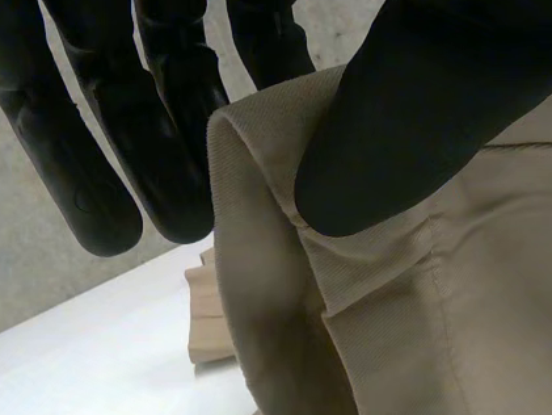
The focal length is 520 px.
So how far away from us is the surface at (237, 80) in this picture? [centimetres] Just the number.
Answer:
68.4
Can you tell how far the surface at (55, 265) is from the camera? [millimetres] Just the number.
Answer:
656
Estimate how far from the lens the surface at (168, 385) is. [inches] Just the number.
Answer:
14.8
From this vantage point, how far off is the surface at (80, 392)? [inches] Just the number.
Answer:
16.4
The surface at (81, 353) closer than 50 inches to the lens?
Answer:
Yes.
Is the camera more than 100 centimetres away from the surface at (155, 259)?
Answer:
No.
